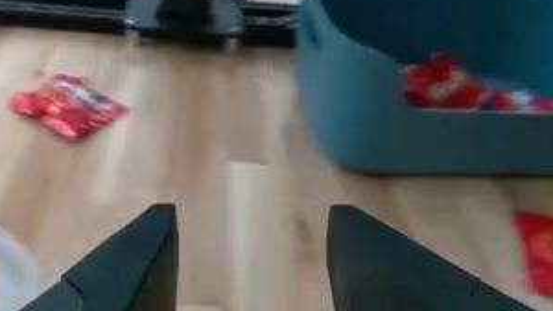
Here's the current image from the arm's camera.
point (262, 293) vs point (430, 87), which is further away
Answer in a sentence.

It would be point (430, 87).

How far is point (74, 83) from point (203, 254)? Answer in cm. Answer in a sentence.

They're about 23.5 cm apart.

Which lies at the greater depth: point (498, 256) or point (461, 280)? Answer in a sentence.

Point (498, 256) is deeper.

